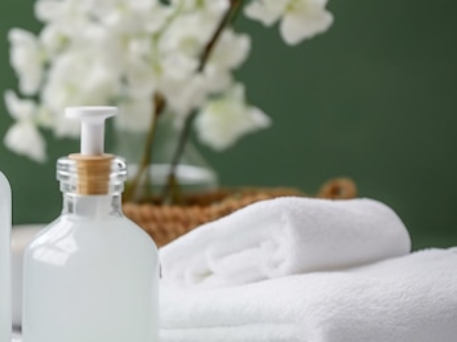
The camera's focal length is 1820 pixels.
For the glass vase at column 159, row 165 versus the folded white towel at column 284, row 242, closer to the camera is the folded white towel.
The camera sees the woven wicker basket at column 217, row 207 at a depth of 1.33 metres.
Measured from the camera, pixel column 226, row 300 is 1.10 metres away.
